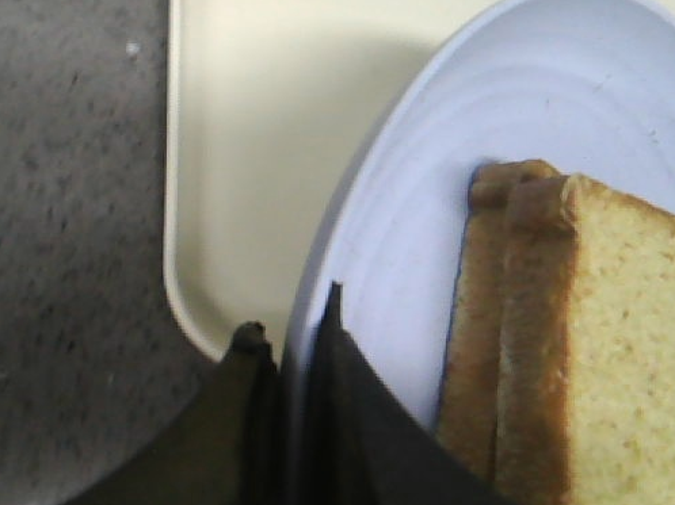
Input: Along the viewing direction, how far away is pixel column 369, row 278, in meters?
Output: 0.157 meters.
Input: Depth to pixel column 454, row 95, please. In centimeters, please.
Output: 16.9 centimeters.
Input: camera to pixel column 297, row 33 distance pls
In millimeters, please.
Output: 259 millimeters.
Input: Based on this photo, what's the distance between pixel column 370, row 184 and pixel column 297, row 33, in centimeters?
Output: 13.1 centimeters.
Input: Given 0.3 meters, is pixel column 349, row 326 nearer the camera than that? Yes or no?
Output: Yes.
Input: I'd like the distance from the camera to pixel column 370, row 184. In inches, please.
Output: 6.0 inches.
